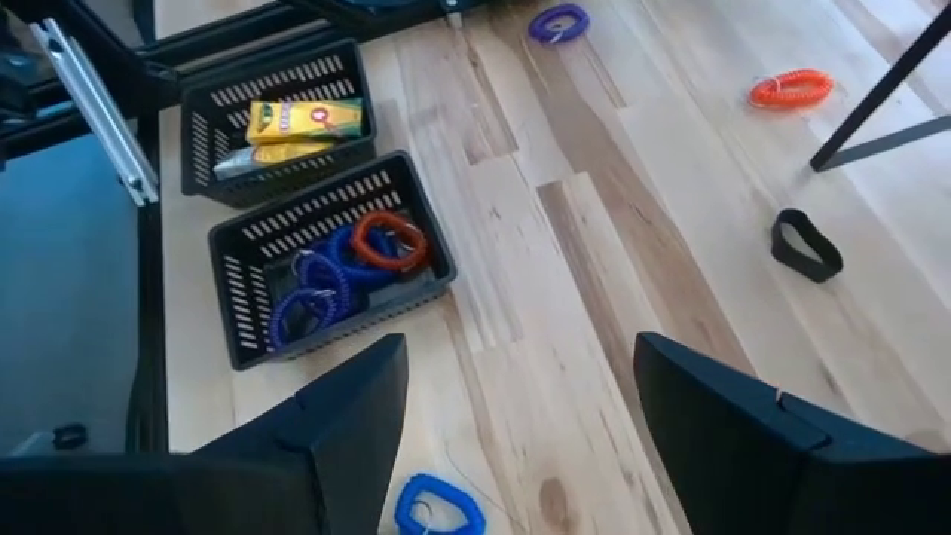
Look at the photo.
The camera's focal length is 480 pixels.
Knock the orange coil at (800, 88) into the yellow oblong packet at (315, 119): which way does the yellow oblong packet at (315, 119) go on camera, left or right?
left

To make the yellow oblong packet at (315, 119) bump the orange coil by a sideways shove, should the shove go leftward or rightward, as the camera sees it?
rightward

